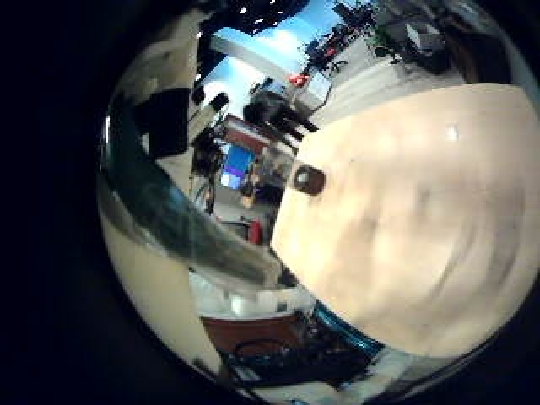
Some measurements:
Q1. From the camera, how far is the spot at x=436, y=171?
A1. 234 millimetres

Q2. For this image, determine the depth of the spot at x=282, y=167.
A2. 405 millimetres

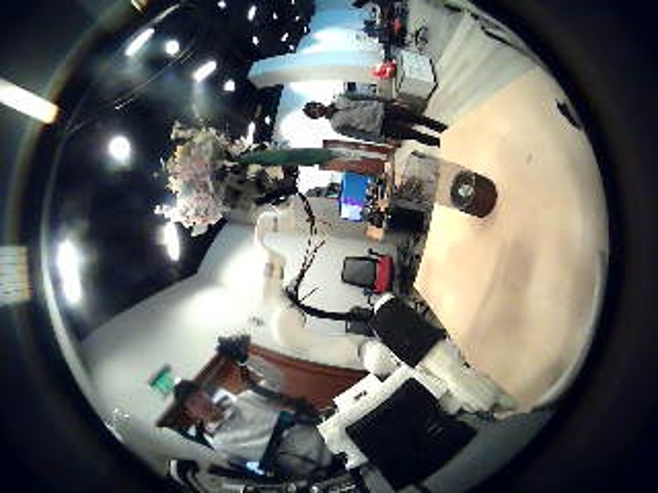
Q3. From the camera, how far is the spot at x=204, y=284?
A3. 2039 millimetres

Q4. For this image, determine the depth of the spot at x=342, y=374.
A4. 1230 millimetres

